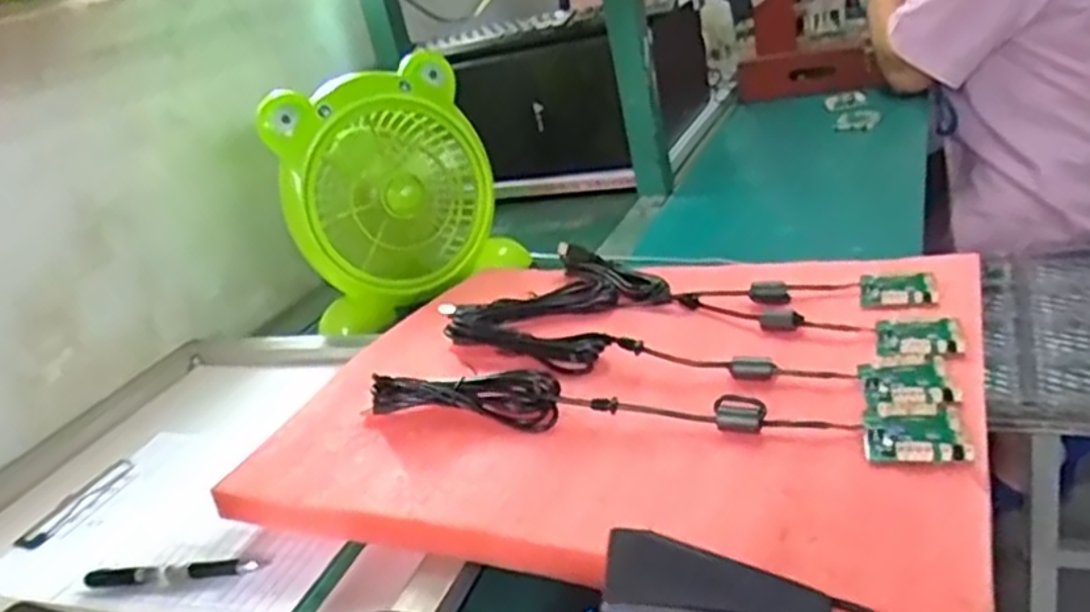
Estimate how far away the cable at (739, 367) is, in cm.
66.4
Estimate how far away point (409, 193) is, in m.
0.913
